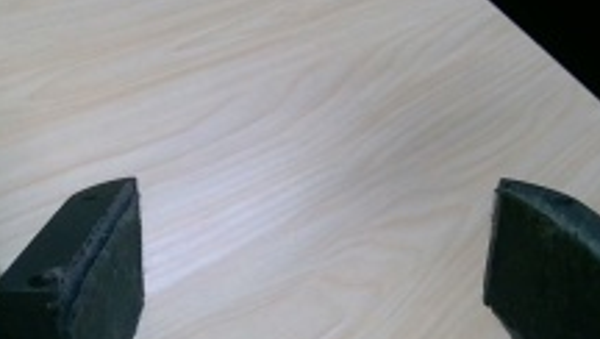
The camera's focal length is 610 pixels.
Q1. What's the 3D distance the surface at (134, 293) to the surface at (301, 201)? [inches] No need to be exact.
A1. about 10 inches

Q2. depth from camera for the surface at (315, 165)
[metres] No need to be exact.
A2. about 0.36 metres

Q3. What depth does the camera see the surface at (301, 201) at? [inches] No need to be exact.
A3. about 13 inches

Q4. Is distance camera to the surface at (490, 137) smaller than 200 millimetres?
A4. no

